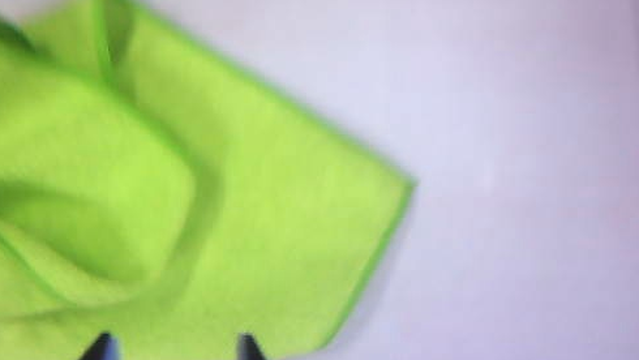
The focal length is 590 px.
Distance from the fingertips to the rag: 0.17 m.
